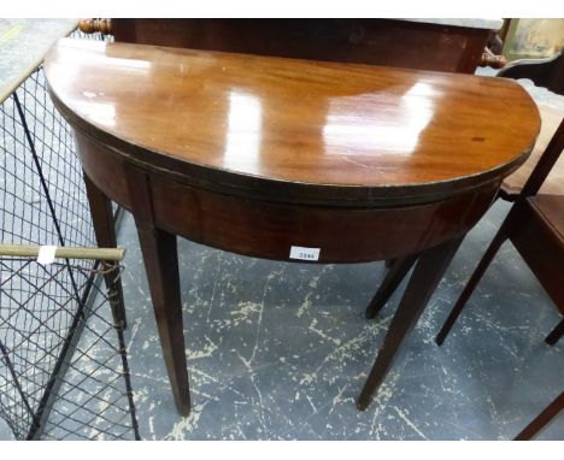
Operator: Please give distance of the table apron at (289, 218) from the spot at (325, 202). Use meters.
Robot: roughly 0.081 m
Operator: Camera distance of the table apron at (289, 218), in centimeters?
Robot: Roughly 109.7 cm.
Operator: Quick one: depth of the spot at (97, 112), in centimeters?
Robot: Approximately 113.5 cm.
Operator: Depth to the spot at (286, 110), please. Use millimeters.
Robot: 1220 mm, roughly.
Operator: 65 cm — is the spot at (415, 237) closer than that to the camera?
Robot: No.
